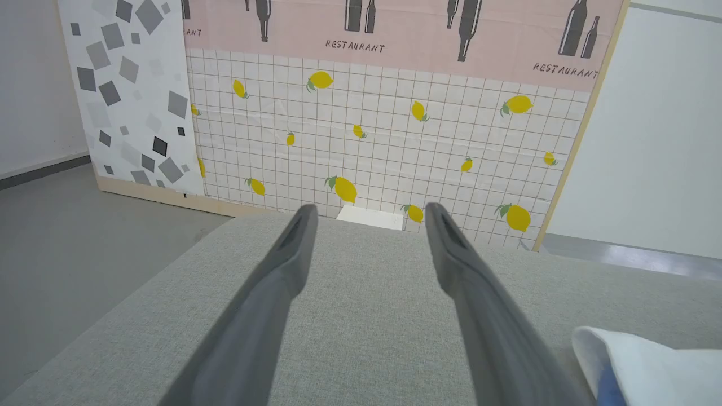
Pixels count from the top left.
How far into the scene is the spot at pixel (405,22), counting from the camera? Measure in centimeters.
About 78.3 cm.

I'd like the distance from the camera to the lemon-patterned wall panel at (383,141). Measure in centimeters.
About 92.5 cm.

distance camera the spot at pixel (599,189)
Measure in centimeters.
About 100.5 cm.

